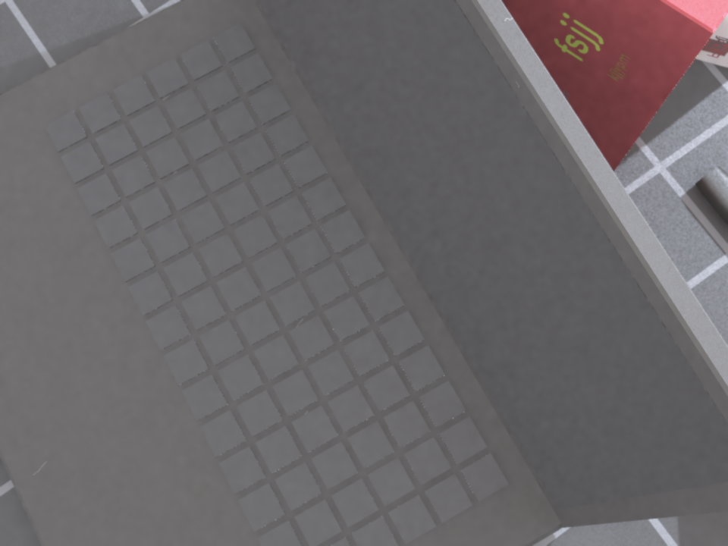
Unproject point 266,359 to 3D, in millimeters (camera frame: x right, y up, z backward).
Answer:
(-46, -40, -445)

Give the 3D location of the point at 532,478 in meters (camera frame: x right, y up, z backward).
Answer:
(0.077, -0.094, -0.430)

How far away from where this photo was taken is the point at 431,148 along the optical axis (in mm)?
355

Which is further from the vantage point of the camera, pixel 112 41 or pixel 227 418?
pixel 112 41

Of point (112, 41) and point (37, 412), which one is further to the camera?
point (112, 41)

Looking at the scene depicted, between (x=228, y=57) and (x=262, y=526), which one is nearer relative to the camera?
(x=262, y=526)

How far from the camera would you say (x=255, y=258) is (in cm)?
45.6

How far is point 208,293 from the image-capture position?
45.2 centimetres

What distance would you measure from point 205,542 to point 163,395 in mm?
70

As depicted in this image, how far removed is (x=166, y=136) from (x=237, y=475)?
0.170 meters

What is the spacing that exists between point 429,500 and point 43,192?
239mm

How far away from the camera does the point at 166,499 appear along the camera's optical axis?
1.420 ft

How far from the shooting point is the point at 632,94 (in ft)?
1.207

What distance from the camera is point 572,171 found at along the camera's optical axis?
26.6 cm

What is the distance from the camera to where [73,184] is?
467 millimetres

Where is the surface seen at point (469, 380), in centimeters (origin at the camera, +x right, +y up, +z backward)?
(4.9, -5.0, -44.1)

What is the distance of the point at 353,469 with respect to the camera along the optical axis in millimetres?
432

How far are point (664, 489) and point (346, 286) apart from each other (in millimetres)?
189

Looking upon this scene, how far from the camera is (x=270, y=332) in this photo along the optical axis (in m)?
0.447

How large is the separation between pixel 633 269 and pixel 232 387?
233 mm

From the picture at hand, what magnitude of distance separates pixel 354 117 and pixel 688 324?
0.693 ft
